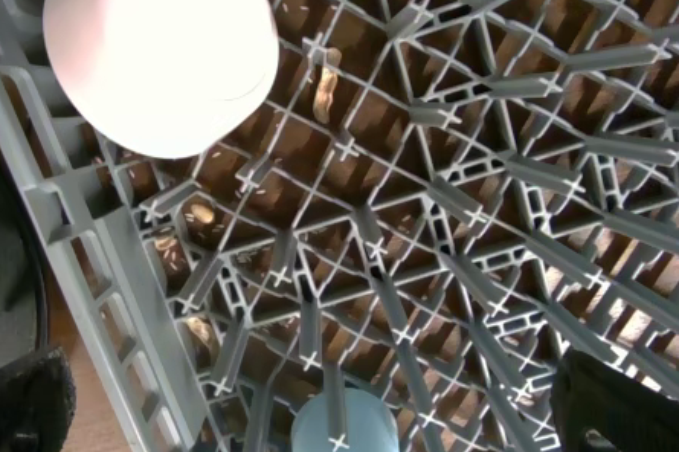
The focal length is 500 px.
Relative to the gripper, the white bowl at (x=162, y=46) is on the left.
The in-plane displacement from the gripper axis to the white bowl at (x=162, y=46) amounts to 2.6 inches to the left and 1.5 inches up.
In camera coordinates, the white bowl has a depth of 8.8 inches.
